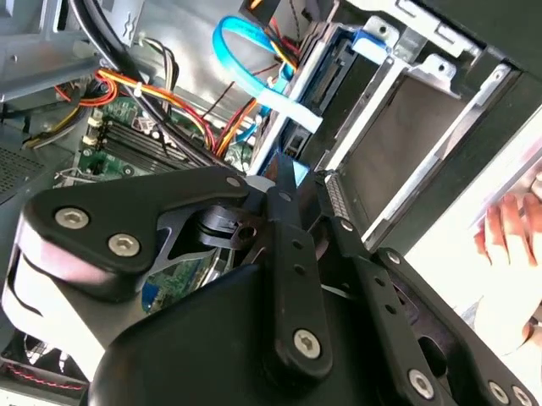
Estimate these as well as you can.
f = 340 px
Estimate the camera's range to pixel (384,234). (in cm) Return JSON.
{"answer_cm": 19.8}
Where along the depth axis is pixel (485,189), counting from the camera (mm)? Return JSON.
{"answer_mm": 373}
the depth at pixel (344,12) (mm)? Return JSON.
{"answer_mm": 167}
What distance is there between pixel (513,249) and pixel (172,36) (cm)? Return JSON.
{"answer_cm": 41.3}
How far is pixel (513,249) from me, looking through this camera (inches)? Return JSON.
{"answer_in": 14.2}
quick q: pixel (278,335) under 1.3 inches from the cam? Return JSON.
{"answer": false}
